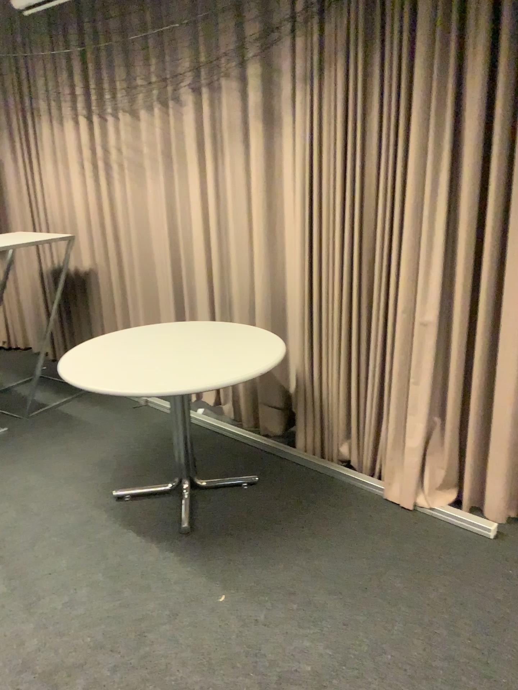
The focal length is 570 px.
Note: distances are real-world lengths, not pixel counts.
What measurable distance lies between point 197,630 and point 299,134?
2.08 m

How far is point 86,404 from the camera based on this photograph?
3777 mm

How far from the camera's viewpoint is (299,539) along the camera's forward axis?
2391mm

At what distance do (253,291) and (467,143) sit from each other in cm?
133

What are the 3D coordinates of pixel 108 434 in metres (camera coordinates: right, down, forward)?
(-0.88, 0.57, 3.38)

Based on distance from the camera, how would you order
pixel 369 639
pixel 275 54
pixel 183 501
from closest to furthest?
pixel 369 639 < pixel 183 501 < pixel 275 54

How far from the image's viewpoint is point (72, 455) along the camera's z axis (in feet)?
10.3

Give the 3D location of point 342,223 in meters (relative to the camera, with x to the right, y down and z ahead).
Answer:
(0.38, -0.51, 2.59)

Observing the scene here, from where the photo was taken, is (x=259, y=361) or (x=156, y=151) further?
(x=156, y=151)

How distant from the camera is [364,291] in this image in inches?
102

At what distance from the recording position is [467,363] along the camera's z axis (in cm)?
238

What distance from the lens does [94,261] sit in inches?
160

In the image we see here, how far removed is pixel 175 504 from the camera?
104 inches

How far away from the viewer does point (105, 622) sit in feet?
6.51

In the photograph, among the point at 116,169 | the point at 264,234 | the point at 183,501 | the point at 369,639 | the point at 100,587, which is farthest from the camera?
the point at 116,169

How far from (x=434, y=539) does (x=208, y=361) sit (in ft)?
3.89

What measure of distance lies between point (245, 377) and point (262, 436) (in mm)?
1101

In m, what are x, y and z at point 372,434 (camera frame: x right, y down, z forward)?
(0.55, 0.46, 2.74)

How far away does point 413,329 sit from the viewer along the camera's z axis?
8.03 feet

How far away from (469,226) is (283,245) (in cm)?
97

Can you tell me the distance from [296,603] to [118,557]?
0.75m

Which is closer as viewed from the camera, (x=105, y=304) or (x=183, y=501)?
(x=183, y=501)

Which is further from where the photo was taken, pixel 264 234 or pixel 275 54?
pixel 264 234
